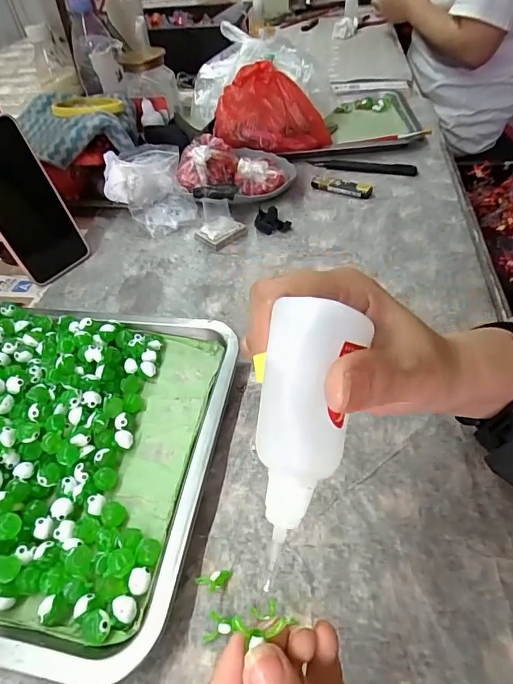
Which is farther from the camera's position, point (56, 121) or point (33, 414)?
point (56, 121)

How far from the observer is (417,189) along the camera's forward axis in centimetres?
53.4

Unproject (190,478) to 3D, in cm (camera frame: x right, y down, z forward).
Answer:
(-4.5, 9.3, 29.5)

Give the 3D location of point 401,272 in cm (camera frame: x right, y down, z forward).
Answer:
(14.9, -7.2, 43.6)

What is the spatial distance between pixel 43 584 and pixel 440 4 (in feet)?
3.849

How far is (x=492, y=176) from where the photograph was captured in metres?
0.912

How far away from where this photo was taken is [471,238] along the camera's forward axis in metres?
0.459

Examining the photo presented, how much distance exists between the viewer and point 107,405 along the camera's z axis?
1.087ft

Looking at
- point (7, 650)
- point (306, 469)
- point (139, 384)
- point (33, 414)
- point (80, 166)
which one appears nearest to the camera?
point (306, 469)

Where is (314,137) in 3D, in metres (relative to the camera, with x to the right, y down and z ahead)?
(0.081, -0.285, 0.586)

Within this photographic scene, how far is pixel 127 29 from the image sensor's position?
80.8 cm

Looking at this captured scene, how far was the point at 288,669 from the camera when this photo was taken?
15.5cm

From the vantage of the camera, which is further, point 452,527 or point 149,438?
point 149,438

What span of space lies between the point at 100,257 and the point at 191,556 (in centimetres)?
36.1

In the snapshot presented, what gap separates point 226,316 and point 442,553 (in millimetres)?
261

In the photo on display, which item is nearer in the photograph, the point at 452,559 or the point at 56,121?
the point at 452,559

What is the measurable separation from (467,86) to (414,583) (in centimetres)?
106.6

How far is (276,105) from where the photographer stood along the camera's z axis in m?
0.568

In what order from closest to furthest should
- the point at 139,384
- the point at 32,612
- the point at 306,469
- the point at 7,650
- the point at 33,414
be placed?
the point at 306,469
the point at 7,650
the point at 32,612
the point at 33,414
the point at 139,384

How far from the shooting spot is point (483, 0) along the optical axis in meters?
0.785

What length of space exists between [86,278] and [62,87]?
364mm

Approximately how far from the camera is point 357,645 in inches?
9.37

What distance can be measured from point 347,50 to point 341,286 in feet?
3.485
